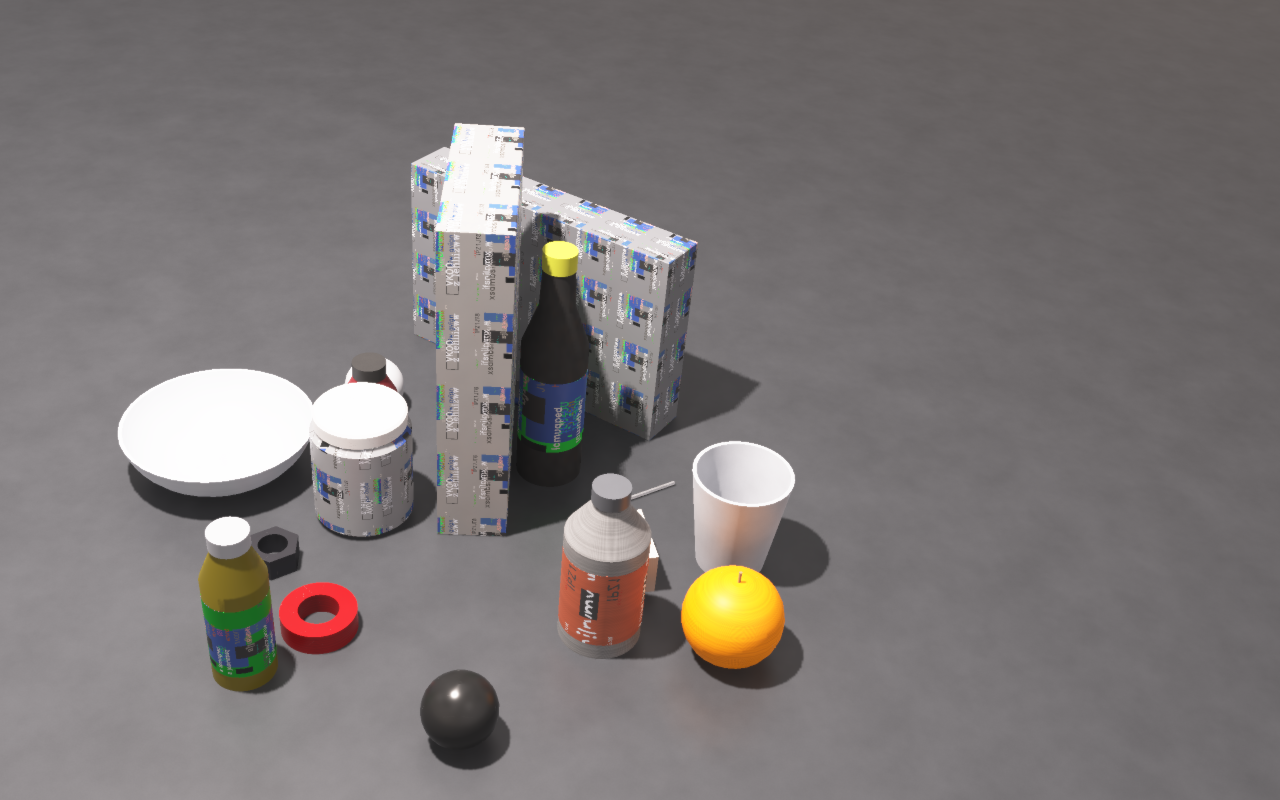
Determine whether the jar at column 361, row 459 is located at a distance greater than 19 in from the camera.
Yes
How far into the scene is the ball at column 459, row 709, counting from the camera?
The ball at column 459, row 709 appears at a camera distance of 36.0 in.
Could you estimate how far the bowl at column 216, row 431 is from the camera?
The depth of the bowl at column 216, row 431 is 47.8 in.
